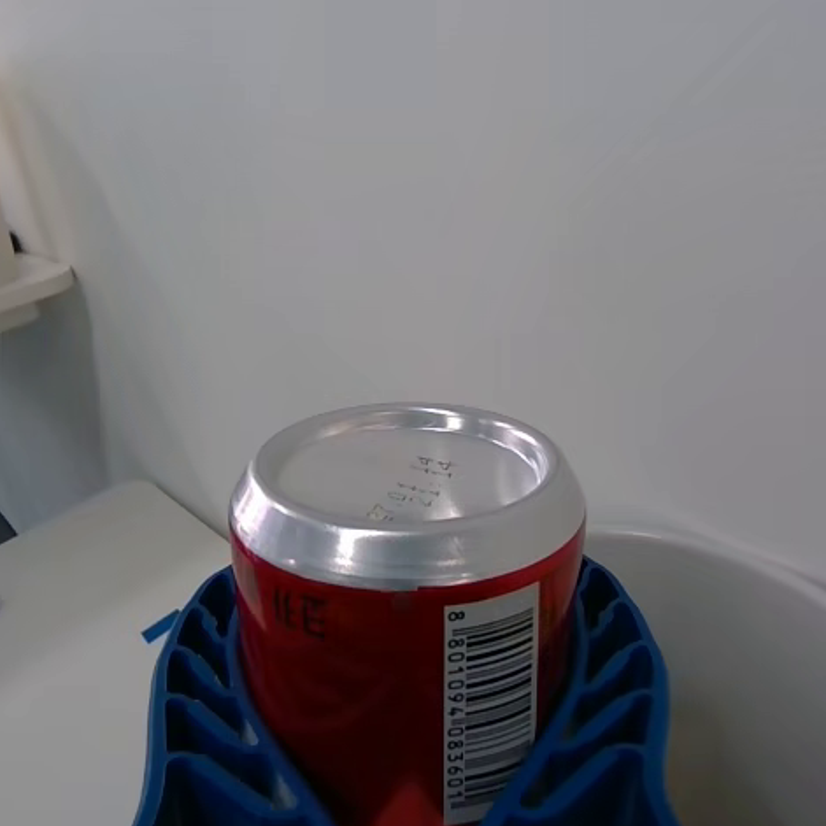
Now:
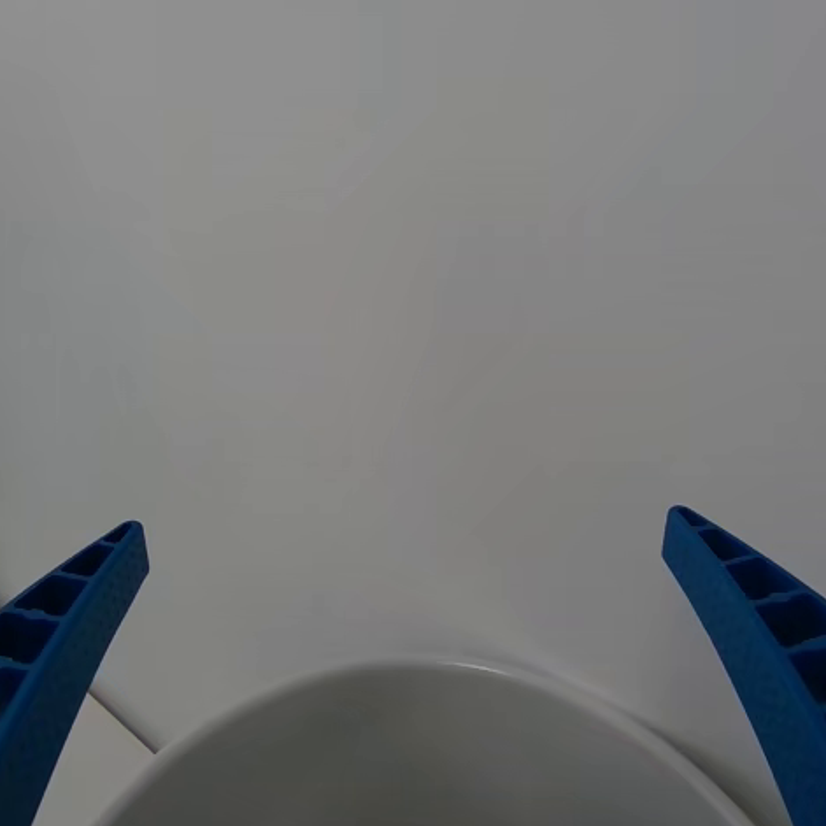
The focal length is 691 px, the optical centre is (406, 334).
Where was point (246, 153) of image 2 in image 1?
[408, 107]
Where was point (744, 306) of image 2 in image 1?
out of view
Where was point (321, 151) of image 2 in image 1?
[476, 97]
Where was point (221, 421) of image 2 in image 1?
[401, 344]
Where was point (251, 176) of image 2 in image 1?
[414, 126]
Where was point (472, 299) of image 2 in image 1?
[621, 209]
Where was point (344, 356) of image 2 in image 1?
[508, 274]
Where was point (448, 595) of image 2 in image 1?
[614, 473]
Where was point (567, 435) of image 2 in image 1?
[715, 320]
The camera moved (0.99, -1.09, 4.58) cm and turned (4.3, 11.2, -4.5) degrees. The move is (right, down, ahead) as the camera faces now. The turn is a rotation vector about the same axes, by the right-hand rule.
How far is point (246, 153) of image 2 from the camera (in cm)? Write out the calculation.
In image 1: (408, 107)
Lens distortion: small
Without the rotation = (408, 107) rotated by (-4.3, -11.2, 4.5) degrees = (289, 156)
Parallax in x = 289 - 246 = 43 px
Pixels from centre = 289 - 406 = -117 px
Depth = (focal length * move right - pixels from centre * move ahead) / parallax = (691 * 0.99 - (-117) * 4.58) / 43 = (684.09 - (-535.86)) / 43 = 1219.95 / 43 = 28.4 cm
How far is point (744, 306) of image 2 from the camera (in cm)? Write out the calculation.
In image 1: out of view, so can't triangulate
Depth ≈ 17.3 cm
